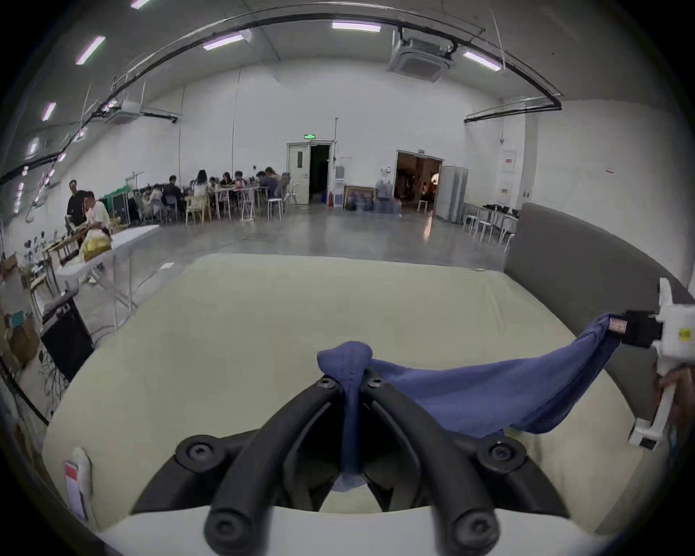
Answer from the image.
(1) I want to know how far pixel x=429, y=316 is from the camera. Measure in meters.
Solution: 0.699 meters
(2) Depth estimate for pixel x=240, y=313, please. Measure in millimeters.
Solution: 641 millimeters
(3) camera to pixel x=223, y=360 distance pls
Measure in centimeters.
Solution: 45.6 centimeters
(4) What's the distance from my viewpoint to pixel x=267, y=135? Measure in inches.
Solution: 206.2 inches
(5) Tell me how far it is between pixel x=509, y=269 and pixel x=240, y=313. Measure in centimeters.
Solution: 152.0 centimeters
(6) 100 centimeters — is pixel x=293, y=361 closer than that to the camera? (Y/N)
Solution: Y
